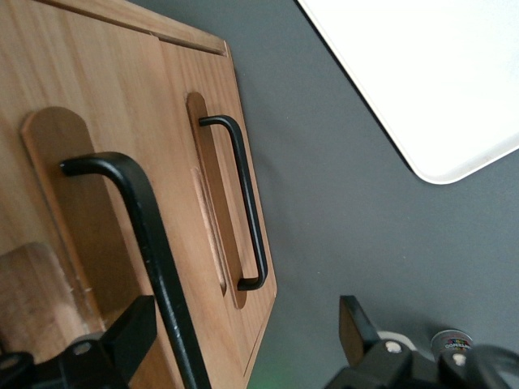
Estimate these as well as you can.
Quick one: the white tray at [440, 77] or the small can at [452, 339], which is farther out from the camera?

the small can

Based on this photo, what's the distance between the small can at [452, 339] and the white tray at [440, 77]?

32.9 centimetres

